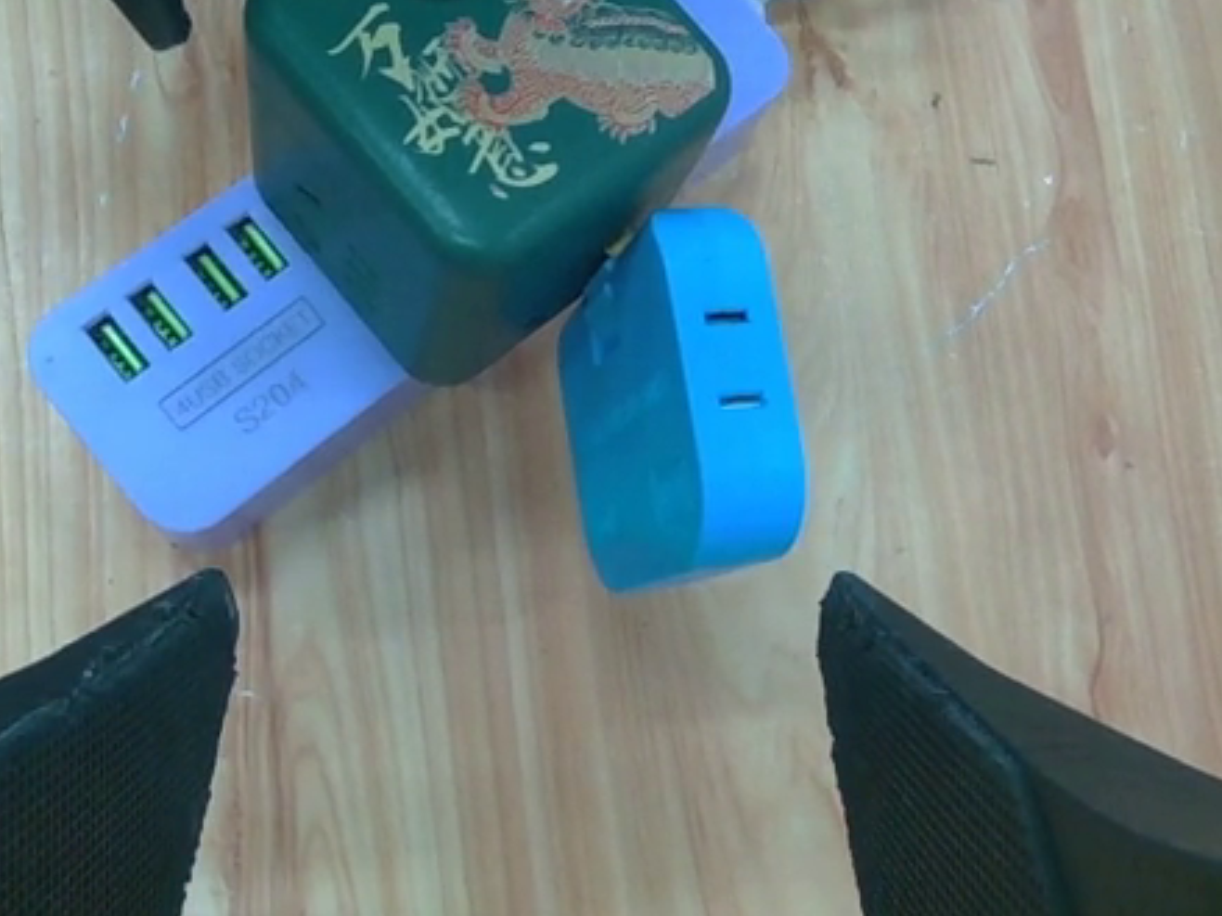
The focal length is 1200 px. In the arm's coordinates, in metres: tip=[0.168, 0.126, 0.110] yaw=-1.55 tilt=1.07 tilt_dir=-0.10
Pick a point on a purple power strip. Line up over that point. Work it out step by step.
Purple power strip: at (215, 419)
Going straight down, the gripper lands at: (439, 634)
Gap right in the image ≈ -0.044 m
Gap up in the image ≈ 0.037 m
Image right, in the arm's axes = (cos(yaw), sin(yaw)) = (cos(-1.55), sin(-1.55)) = (0.021, -1.000)
Image up, in the arm's axes = (-sin(yaw), cos(yaw)) = (1.000, 0.021)
Move = gap right · image right + gap up · image up = -0.044 · (0.021, -1.000) + 0.037 · (1.000, 0.021) = (0.036, 0.045) m
New position = tip + move = (0.168, 0.126) + (0.036, 0.045) = (0.204, 0.171) m
Distance to move = √(0.036² + 0.045²) = 0.058 m
Lined up before the move (within 0.02 m)? 0.058 ≥ 0.02, so no
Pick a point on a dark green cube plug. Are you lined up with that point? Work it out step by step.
Dark green cube plug: at (488, 79)
Going straight down, the gripper lands at: (439, 634)
Gap right in the image ≈ -0.004 m
Gap up in the image ≈ 0.073 m
Image right, in the arm's axes = (cos(yaw), sin(yaw)) = (cos(-1.55), sin(-1.55)) = (0.021, -1.000)
Image up, in the arm's axes = (-sin(yaw), cos(yaw)) = (1.000, 0.021)
Move = gap right · image right + gap up · image up = -0.004 · (0.021, -1.000) + 0.073 · (1.000, 0.021) = (0.073, 0.006) m
New position = tip + move = (0.168, 0.126) + (0.073, 0.006) = (0.241, 0.132) m
Distance to move = √(0.073² + 0.006²) = 0.073 m
Lined up (within 0.02 m)? 0.073 ≥ 0.02, so no
